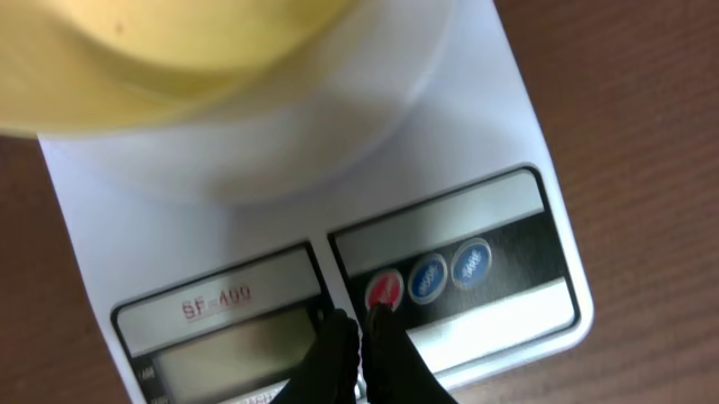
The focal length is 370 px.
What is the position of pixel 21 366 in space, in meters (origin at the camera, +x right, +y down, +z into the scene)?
(-0.126, 0.061, 0.134)

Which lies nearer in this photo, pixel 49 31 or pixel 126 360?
pixel 49 31

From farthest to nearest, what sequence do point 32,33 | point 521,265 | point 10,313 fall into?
1. point 10,313
2. point 521,265
3. point 32,33

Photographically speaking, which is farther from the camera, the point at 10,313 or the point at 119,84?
the point at 10,313

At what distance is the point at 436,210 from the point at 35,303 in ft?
0.494

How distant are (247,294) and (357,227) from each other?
40mm

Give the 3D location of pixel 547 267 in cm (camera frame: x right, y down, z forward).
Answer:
(5.8, 2.0, 11.4)

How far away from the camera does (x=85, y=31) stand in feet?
0.310

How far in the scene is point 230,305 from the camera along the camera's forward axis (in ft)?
0.372

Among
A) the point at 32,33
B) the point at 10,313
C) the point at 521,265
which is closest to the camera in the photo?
the point at 32,33

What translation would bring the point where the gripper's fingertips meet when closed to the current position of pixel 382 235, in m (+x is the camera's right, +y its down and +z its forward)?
(0.007, -0.024, 0.017)

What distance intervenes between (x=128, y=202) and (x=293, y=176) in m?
0.054

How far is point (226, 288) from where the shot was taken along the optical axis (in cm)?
11.3

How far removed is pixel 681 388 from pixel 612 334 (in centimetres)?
3.0

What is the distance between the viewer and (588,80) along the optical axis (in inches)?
5.22

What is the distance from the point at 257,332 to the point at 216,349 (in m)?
0.014

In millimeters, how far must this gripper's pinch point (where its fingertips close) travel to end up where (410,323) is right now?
26

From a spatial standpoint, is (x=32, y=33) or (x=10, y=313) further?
(x=10, y=313)

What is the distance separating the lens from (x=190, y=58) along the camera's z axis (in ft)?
0.315

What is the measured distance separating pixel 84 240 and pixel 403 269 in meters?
0.101

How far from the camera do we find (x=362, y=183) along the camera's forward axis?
111 millimetres

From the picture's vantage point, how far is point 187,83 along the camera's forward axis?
96 millimetres

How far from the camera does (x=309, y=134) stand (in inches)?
4.08

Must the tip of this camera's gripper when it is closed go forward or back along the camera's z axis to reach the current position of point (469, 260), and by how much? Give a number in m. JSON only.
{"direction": "forward", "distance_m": 0.018}

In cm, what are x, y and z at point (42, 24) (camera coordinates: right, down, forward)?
(-7.9, -4.4, 8.9)

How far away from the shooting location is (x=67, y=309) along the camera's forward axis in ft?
0.440

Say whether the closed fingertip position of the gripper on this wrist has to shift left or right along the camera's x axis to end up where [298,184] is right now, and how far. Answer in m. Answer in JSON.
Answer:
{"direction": "left", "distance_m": 0.018}
